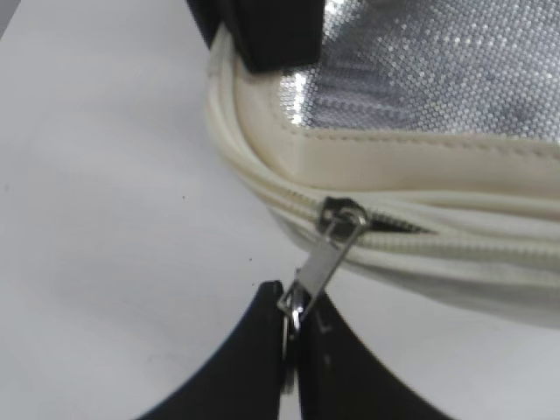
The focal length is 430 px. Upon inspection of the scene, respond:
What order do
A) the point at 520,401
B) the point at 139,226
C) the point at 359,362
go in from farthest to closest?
the point at 139,226 → the point at 520,401 → the point at 359,362

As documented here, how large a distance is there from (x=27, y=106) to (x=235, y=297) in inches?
7.11

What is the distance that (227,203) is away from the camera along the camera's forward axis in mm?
218

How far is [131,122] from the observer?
0.246 m

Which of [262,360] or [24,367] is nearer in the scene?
[262,360]

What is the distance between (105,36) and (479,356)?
0.265m

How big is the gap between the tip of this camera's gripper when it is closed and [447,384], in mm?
91

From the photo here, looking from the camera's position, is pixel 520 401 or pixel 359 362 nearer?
pixel 359 362

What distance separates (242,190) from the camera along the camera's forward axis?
21.9 centimetres

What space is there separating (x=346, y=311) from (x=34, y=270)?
16.9 cm

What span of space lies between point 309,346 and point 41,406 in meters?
0.194

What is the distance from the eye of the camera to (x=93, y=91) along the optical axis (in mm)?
258

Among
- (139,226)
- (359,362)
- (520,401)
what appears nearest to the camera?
(359,362)

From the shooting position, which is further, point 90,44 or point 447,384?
point 90,44

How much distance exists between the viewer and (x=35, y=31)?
28.1cm

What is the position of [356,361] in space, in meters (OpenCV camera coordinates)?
(0.013, 0.030, 0.078)

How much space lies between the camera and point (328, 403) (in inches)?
2.55

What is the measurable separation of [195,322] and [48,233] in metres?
0.102

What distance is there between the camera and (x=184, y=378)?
0.660 ft

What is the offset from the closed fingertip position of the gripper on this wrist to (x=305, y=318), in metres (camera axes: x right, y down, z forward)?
(0.003, -0.006, -0.024)

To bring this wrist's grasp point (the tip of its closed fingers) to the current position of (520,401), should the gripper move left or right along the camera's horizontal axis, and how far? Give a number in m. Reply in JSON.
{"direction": "right", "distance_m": 0.087}

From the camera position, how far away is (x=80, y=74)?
264 millimetres

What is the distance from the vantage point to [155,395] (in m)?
0.201

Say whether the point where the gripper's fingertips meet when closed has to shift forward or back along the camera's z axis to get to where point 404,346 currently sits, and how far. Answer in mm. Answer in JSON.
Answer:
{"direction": "forward", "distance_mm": 58}

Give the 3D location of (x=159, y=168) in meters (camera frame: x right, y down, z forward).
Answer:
(-0.067, -0.016, 0.234)

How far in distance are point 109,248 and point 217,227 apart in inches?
2.34

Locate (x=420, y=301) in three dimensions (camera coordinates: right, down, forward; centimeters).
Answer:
(5.8, 4.4, 18.2)
